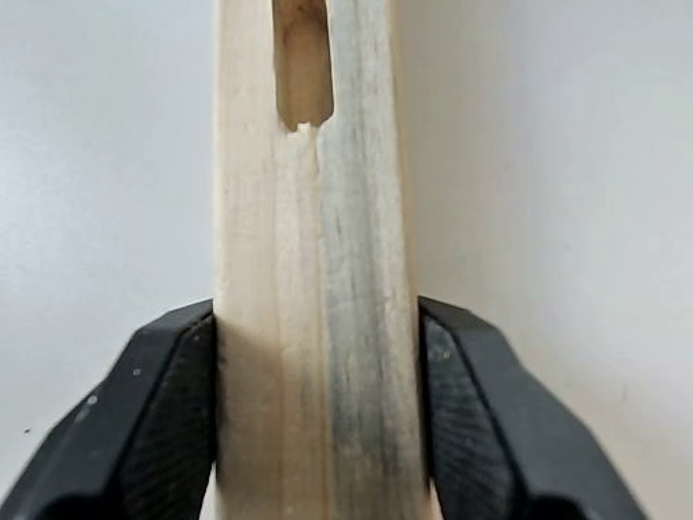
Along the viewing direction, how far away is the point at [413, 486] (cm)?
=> 7.4
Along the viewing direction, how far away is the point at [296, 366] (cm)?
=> 8.1
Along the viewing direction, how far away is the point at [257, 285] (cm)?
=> 8.4
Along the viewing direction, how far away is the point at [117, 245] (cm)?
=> 11.1
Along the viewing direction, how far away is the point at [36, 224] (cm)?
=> 11.3
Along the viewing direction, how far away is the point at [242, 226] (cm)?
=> 8.7
